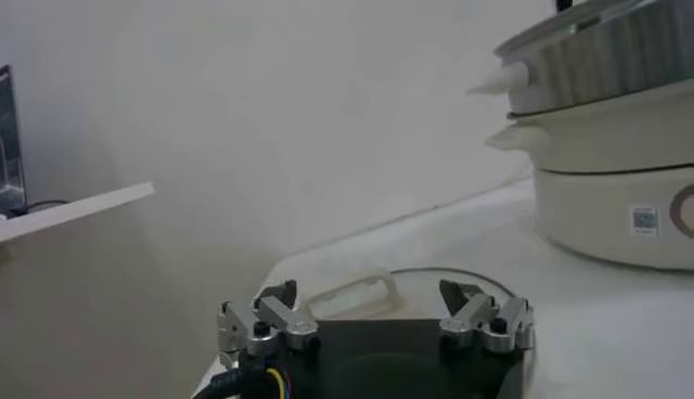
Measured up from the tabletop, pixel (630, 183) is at 83 millimeters.
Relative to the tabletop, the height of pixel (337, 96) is 255 millimeters.
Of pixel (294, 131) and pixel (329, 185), pixel (329, 185) is lower.
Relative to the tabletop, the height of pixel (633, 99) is 146 millimeters.
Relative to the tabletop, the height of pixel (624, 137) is 119 millimeters.
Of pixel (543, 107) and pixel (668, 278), pixel (668, 278) is lower.
